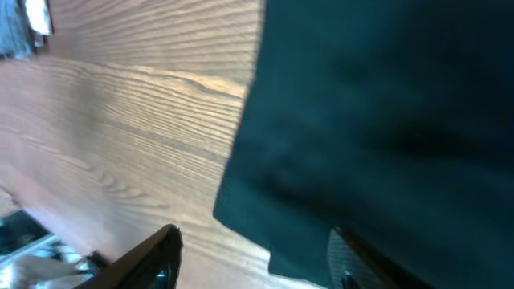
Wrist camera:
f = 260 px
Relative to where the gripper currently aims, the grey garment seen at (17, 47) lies 32cm to the left and 4cm up.
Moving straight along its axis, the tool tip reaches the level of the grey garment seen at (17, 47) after 29cm.
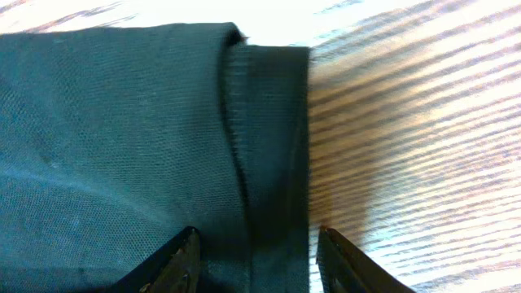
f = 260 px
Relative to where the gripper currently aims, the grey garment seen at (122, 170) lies 4cm to the left and 3cm up.
